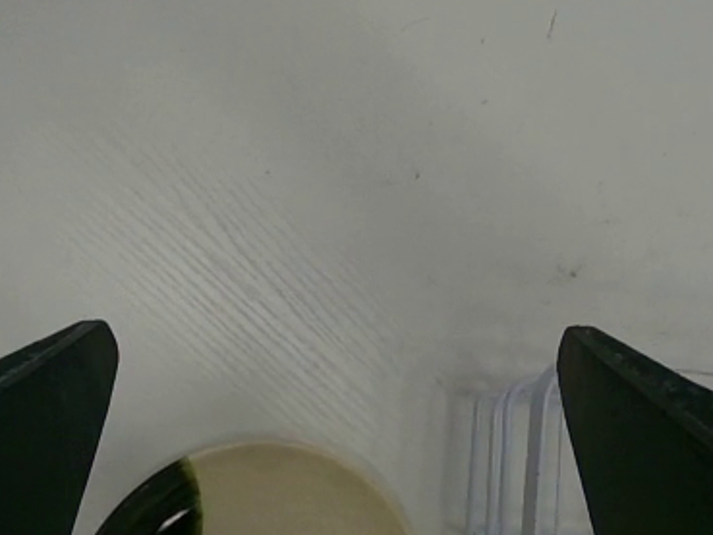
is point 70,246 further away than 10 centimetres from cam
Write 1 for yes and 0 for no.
1
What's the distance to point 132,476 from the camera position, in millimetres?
322 millimetres.
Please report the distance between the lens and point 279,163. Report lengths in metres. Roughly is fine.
0.36 metres.
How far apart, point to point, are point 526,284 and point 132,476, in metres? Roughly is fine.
0.20 metres.
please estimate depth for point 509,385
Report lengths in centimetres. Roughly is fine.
37 centimetres.
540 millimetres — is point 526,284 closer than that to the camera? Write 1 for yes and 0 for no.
1
